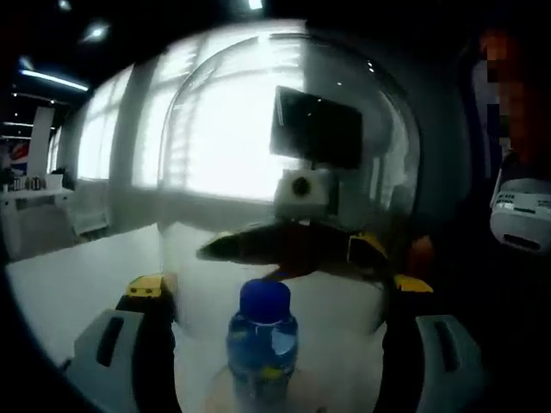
Is pixel (163, 83) less than 40 inches away from where the picture was taken?
no
Report the depth value at pixel (211, 127). (Unit: inches) Number only.
53.7
Which is closer: pixel (364, 107), pixel (293, 152)?
pixel (293, 152)
distance camera pixel (138, 250)
(Unit: inches) Number only.
21.7
Figure out whether pixel (310, 128) or pixel (392, 84) is nearer the camera.
pixel (310, 128)
Give the 3D distance separating pixel (163, 83) and pixel (211, 127). (Unit: inches) Number only.
41.6
